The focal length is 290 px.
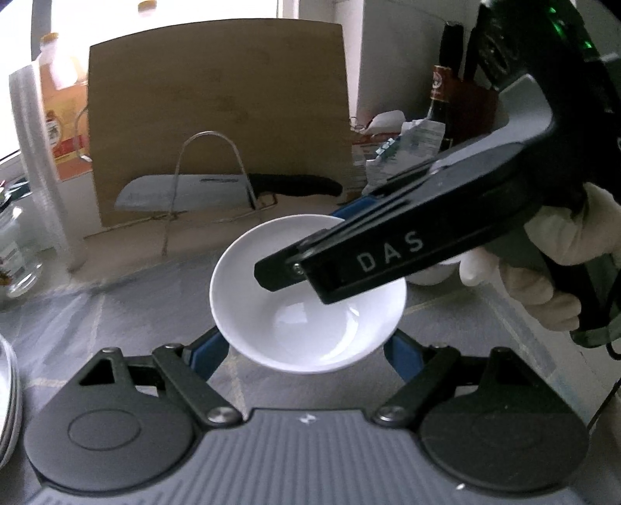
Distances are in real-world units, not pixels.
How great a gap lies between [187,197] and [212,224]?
8.2cm

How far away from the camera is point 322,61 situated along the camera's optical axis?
32.8 cm

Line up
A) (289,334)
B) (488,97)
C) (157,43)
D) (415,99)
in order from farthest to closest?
1. (415,99)
2. (488,97)
3. (157,43)
4. (289,334)

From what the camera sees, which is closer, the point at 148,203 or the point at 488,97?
the point at 148,203

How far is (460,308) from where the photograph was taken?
0.948 ft

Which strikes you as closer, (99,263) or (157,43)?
(157,43)

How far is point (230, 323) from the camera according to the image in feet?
0.45

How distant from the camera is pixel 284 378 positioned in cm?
22.5

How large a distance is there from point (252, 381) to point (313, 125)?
308mm

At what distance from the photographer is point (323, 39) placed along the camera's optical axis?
316 millimetres

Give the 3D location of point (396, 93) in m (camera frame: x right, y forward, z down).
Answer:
(0.153, 0.437, -0.285)

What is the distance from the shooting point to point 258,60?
30.1cm

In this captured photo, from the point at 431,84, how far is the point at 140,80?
477 mm

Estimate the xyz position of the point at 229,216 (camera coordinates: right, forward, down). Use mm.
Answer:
(-117, 419, -60)

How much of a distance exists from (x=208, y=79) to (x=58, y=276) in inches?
13.31

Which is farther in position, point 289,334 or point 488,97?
point 488,97

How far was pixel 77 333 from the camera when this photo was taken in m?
0.23

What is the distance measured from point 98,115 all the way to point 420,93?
512 millimetres

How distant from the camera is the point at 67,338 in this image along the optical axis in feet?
0.74

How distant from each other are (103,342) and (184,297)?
104 millimetres

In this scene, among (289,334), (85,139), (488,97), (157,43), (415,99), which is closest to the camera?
(289,334)

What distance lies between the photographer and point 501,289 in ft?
1.03

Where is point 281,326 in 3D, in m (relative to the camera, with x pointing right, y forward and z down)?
(-0.016, 0.161, 0.039)
